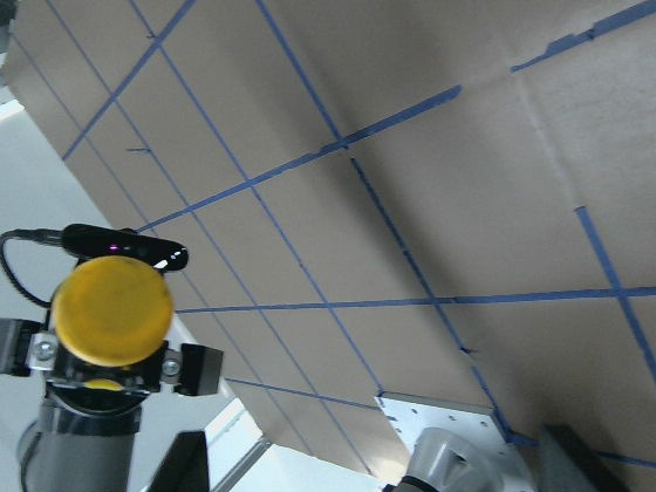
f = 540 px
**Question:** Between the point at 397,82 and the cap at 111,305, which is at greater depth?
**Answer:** the point at 397,82

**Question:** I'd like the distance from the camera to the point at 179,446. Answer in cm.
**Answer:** 13.5 centimetres

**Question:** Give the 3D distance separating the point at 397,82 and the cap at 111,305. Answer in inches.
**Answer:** 15.4 inches

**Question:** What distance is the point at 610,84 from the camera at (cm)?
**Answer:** 42.0 centimetres

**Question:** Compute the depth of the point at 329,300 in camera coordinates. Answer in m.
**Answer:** 0.898 metres

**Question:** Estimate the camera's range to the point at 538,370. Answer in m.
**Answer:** 0.664 metres

